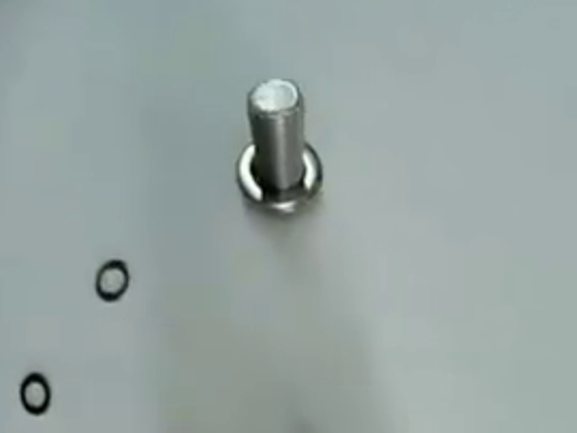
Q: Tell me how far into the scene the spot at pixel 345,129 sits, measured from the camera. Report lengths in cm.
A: Around 22.2 centimetres
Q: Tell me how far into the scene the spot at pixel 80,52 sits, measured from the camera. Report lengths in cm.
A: Around 25.3 centimetres
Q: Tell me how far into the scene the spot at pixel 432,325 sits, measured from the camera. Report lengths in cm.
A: Around 18.2 centimetres
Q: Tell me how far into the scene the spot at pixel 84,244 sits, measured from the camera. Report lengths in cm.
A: Around 20.0 centimetres
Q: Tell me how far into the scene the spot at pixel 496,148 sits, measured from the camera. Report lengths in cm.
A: Around 21.8 centimetres
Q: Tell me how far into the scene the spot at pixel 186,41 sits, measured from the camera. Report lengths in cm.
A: Around 25.0 centimetres
